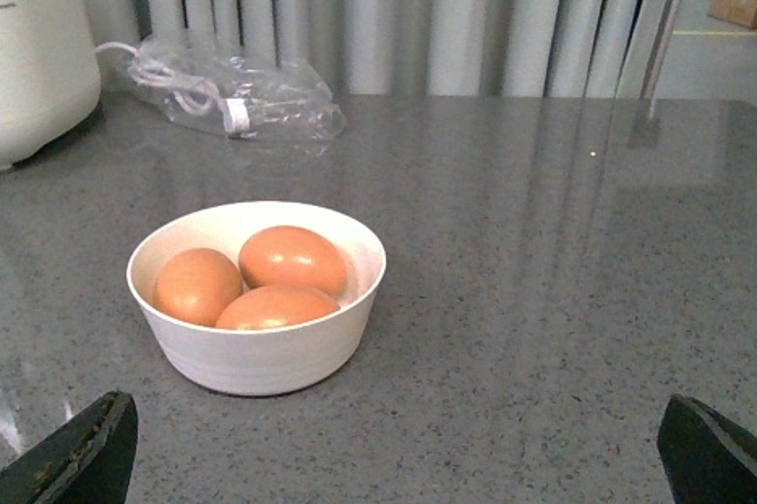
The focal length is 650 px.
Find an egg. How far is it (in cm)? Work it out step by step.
Pixel: (263, 308)
Edges: (222, 313), (333, 299)
Apparent size = √((333 − 222)² + (313 − 299)²) = 112 px
Physical size ≈ 4.9 cm
Distance from the camera = focal length × physical size ÷ apparent size = 650 × 4.9 ÷ 112 = 28.4 cm
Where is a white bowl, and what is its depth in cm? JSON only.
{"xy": [271, 362], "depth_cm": 26.4}
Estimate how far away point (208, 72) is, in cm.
63.5
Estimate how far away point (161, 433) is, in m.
0.27
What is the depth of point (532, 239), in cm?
41.7
